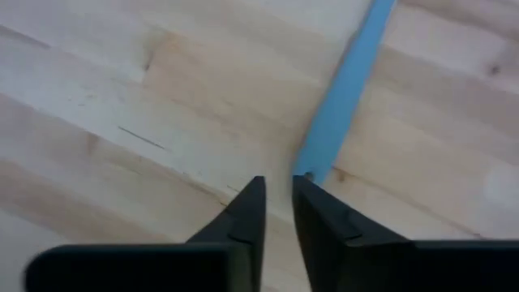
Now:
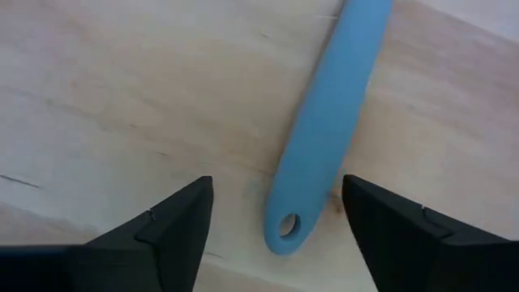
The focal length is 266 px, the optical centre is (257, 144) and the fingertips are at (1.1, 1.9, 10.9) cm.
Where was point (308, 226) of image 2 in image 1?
[318, 180]
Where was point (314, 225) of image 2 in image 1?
[322, 181]
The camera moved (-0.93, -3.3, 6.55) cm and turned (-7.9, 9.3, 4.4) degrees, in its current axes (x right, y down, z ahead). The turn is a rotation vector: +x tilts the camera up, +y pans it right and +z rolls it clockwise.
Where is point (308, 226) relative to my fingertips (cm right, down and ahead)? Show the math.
In image 1: (318, 180)
Lens distortion: small
Without the rotation = (318, 180) rotated by (7.9, -9.3, -4.4) degrees = (275, 140)
Shift in y = 140 - 226 = -86 px
Pixels from centre = 140 - 144 = -4 px
Depth = (focal length * move down - pixels from centre * move ahead) / shift = (266 * (-3.3) - (-4) * 6.55) / (-86) = (-877.8 - (-26.2)) / (-86) = -851.6 / (-86) = 9.9 cm
Right of the camera = (x - centre x) * depth / focal length = (308 - 257) * 9.9 / 266 = 1.9 cm
Down from the camera = (y - centre y) * depth / focal length = (226 - 144) * 9.9 / 266 = 3.1 cm
Offset = (right, down, depth) - fingertips = (1.9, 3.1, 9.9) - (1.1, 1.9, 10.9) = (0.8, 1.2, -1.0) cm
If I closed now, would that point be between the fingertips? yes
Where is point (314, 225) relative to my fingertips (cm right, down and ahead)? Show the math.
In image 1: (322, 181)
Lens distortion: small
Without the rotation = (322, 181) rotated by (7.9, -9.3, -4.4) degrees = (278, 140)
Shift in y = 140 - 225 = -85 px
Pixels from centre = 140 - 144 = -4 px
Depth = (focal length * move down - pixels from centre * move ahead) / shift = (266 * (-3.3) - (-4) * 6.55) / (-85) = (-877.8 - (-26.2)) / (-85) = -851.6 / (-85) = 10.0 cm
Right of the camera = (x - centre x) * depth / focal length = (314 - 257) * 10.0 / 266 = 2.1 cm
Down from the camera = (y - centre y) * depth / focal length = (225 - 144) * 10.0 / 266 = 3.0 cm
Offset = (right, down, depth) - fingertips = (2.1, 3.0, 10.0) - (1.1, 1.9, 10.9) = (1.0, 1.1, -0.9) cm
If I closed now, would that point be between the fingertips? yes
